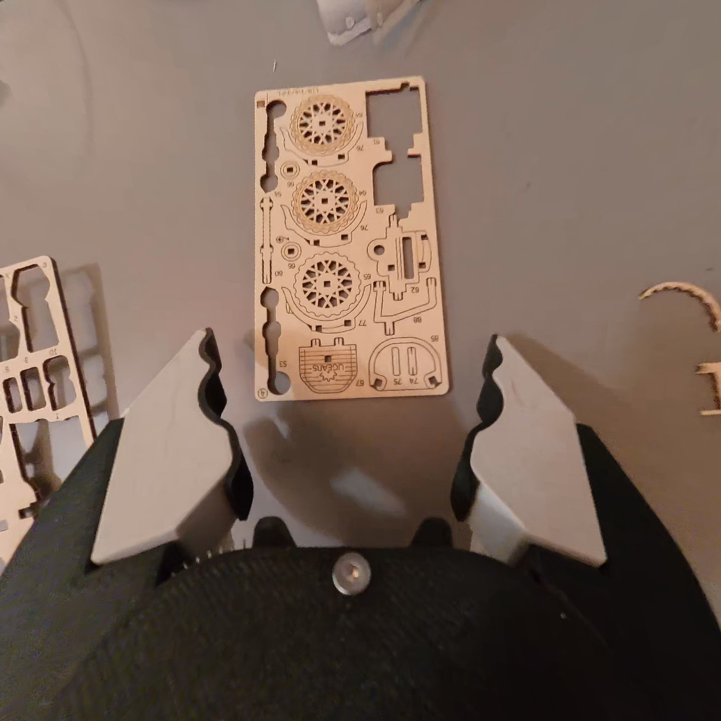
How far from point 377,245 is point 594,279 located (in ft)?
0.339

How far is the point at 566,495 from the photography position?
0.219ft

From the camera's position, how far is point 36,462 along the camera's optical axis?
0.155m

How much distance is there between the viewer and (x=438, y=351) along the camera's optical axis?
0.149 metres

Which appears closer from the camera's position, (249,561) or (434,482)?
(249,561)

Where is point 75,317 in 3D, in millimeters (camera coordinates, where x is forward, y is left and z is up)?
(163, 148, 22)

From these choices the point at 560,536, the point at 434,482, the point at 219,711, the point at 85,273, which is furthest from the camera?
the point at 85,273

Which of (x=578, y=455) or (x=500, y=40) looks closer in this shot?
(x=578, y=455)

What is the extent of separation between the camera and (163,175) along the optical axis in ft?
0.555

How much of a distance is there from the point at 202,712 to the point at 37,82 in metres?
0.301

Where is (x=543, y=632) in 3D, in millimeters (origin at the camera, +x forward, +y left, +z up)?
(45, -26, -38)

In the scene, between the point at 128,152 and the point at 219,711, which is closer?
the point at 219,711

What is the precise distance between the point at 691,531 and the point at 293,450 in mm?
172

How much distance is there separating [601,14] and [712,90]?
0.068 metres

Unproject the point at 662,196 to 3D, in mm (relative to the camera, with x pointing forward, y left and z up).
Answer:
(151, -144, 78)

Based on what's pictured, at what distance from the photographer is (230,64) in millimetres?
175

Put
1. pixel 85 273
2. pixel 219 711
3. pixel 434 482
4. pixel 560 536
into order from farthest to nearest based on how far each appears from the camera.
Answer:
pixel 85 273, pixel 434 482, pixel 560 536, pixel 219 711

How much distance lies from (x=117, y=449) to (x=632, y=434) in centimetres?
18.8

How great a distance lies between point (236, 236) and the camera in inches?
6.41

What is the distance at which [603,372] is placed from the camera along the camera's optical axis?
14.4 cm

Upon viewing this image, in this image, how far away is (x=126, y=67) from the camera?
0.586 feet

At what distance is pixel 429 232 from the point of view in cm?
15.5

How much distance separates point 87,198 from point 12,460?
138mm
